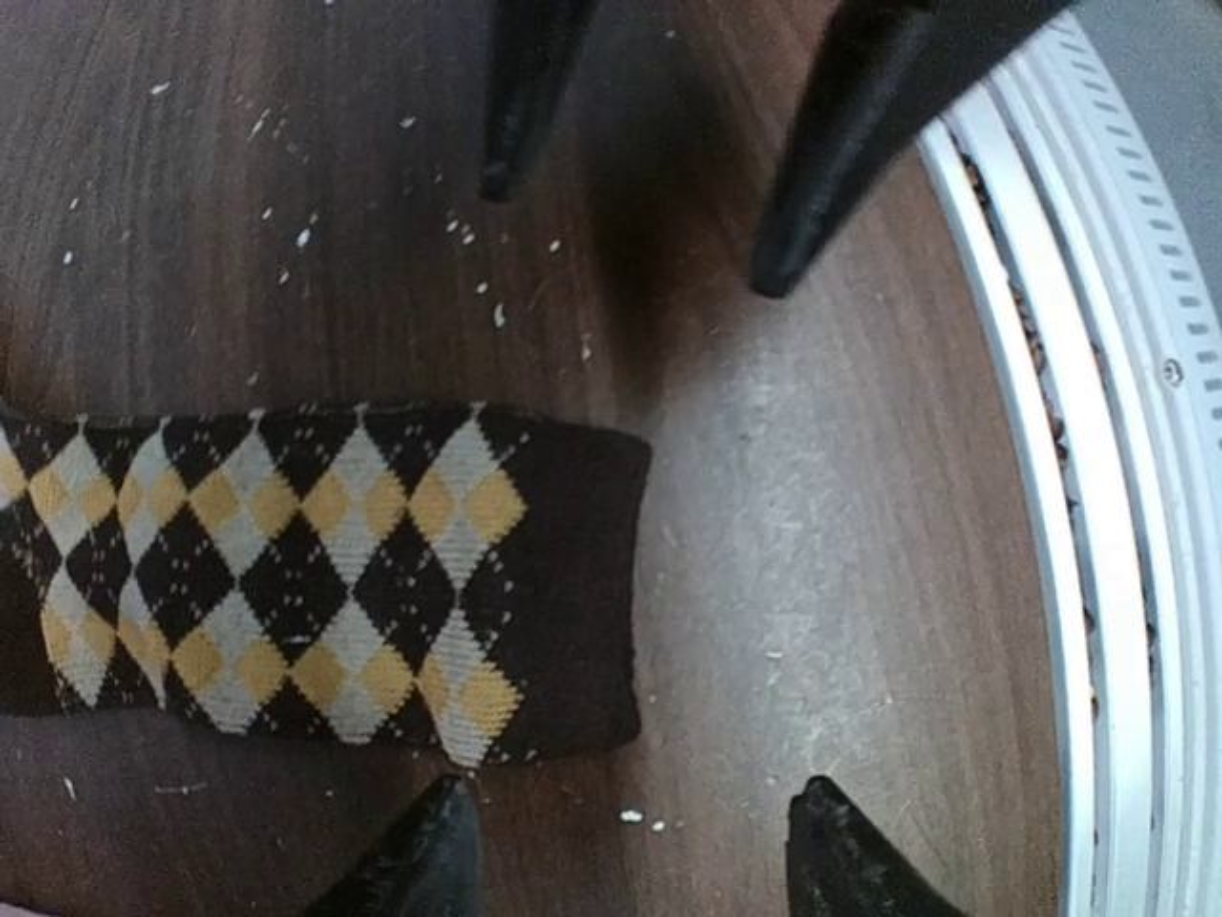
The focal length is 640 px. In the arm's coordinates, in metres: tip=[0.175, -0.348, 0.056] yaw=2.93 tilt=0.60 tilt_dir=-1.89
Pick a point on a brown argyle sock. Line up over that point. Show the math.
Brown argyle sock: pixel (325, 574)
Spot straight below the gripper: (621, 750)
Error right in the picture ~ -0.067 m
Error up in the picture ~ 0.037 m
Picture right, in the arm's axes = (cos(yaw), sin(yaw)) = (cos(2.93), sin(2.93)) = (-0.978, 0.210)
Picture up, in the arm's axes = (-sin(yaw), cos(yaw)) = (-0.210, -0.978)
Move = error right * picture right + error up * picture up = -0.067 * (-0.978, 0.210) + 0.037 * (-0.210, -0.978) = (0.058, -0.050) m
Goal = tip + move = (0.175, -0.348) + (0.058, -0.050) = (0.233, -0.398) m
Length of the move = sqrt(0.058**2 + (-0.050)**2) = 0.077 m
Already lined up (within 0.02 m)? 0.077 >= 0.02, so no
